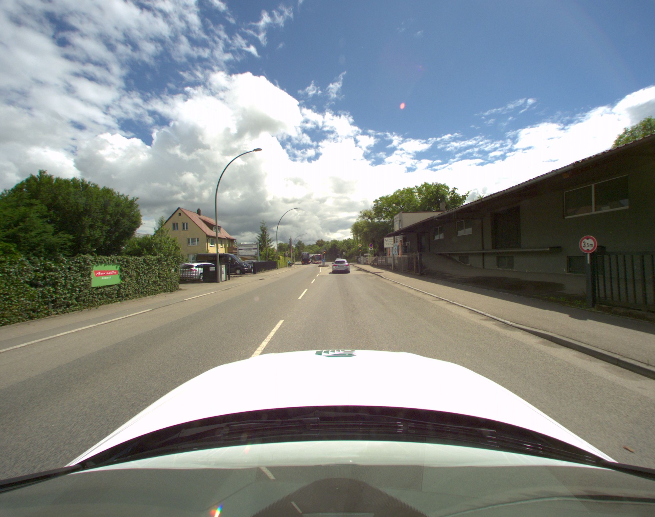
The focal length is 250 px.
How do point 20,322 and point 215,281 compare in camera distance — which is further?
point 215,281

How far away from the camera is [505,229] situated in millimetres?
16269

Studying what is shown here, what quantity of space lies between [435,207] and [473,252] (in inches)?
1219

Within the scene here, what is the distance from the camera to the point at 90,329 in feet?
21.5

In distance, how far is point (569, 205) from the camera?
11.8m

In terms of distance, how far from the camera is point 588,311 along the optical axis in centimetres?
567

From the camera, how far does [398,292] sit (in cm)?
1084

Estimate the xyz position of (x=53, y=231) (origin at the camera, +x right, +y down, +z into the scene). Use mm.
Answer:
(-8630, -787, 7598)

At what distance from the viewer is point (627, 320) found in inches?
195

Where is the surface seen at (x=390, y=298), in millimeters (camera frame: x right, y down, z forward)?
(2243, 1555, 9358)

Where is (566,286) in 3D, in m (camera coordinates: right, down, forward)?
(8.21, 1.01, 8.59)

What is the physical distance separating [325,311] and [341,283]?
25.7ft

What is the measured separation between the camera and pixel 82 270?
8508 millimetres

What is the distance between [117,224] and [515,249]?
787 inches

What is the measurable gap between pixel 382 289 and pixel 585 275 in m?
8.80

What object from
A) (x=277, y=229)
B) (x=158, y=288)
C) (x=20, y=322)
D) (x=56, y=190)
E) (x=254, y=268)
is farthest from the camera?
(x=277, y=229)

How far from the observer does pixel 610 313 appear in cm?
542

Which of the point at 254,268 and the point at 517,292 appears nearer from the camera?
the point at 517,292

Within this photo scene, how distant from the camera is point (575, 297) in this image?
7090mm

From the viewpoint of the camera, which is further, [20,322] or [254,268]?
[254,268]

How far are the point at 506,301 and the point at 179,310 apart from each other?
10.6 meters

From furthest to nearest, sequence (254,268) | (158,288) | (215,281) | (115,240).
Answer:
(254,268)
(215,281)
(158,288)
(115,240)

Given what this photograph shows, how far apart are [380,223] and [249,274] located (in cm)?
3240
